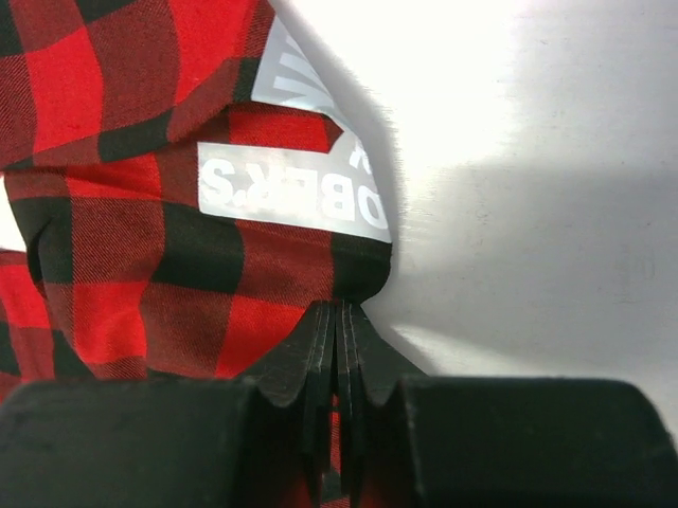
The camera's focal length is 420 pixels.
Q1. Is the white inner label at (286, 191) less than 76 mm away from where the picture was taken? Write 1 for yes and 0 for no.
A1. 0

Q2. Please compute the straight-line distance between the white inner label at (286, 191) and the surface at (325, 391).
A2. about 66 mm

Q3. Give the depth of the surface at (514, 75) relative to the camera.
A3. about 109 mm

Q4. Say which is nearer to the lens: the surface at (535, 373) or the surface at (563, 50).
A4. the surface at (563, 50)

